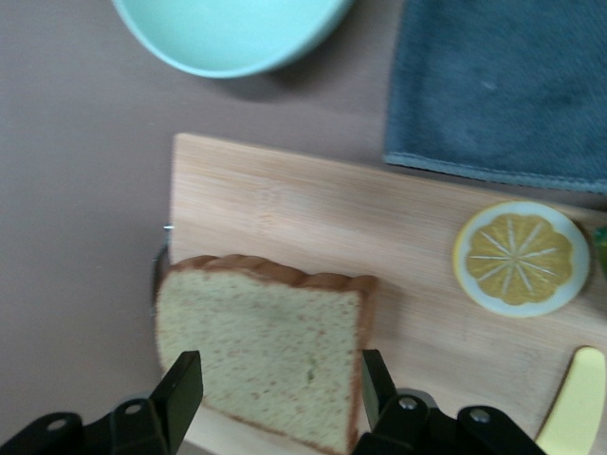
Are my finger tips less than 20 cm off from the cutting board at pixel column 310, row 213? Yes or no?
yes
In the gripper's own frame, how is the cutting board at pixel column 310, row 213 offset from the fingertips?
right: 1.4 cm, up: 6.2 cm, forward: 5.7 cm
